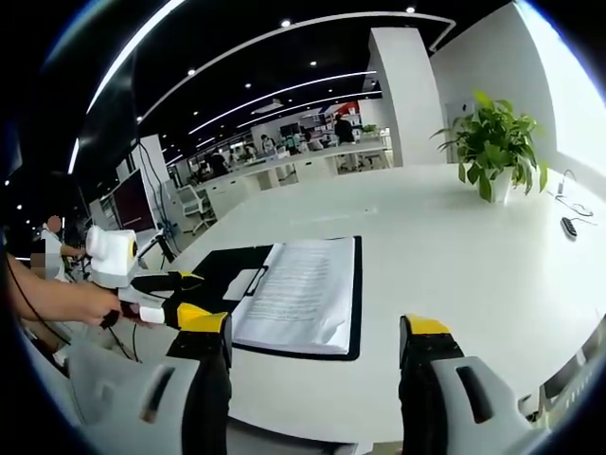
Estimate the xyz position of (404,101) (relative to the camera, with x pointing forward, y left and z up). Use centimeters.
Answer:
(204.2, -124.9, 173.1)

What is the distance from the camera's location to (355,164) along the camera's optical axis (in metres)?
4.345

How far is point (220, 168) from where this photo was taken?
4386 millimetres

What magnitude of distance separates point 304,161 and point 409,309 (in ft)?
7.908

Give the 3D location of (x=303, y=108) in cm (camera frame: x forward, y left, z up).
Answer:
(552.4, 24.2, 393.0)

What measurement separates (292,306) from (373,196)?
0.545 meters

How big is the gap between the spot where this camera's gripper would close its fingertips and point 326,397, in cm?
14.5

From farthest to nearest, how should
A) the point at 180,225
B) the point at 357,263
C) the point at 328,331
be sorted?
the point at 180,225 > the point at 357,263 > the point at 328,331

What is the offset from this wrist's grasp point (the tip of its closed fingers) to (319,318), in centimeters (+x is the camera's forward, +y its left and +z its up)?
(15.5, -0.9, -6.7)

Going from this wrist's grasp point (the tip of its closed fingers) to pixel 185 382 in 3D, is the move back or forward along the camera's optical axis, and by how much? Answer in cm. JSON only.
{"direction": "back", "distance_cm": 6.5}

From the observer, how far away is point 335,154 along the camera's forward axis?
7.778 ft

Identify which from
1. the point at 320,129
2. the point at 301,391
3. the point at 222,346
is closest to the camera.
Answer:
the point at 222,346

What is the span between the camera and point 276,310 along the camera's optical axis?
1.044ft

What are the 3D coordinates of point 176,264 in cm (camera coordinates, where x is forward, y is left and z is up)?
(60.8, 49.3, -12.1)

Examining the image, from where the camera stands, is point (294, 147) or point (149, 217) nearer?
point (149, 217)

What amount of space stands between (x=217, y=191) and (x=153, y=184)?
6.950 feet

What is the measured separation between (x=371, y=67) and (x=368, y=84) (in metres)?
1.417

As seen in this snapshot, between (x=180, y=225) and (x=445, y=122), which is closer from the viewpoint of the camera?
(x=445, y=122)

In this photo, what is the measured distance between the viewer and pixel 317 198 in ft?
2.774

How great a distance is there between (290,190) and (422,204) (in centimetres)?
72.4

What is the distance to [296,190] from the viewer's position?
1058 mm

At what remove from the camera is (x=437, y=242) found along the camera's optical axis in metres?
0.382

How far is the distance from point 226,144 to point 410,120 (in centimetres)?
504.1

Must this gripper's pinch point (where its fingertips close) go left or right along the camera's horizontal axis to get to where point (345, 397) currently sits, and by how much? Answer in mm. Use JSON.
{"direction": "right", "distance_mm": 36}

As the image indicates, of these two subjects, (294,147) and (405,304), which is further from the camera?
(294,147)

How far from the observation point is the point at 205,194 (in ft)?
10.024

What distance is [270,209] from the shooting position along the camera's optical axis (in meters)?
0.878
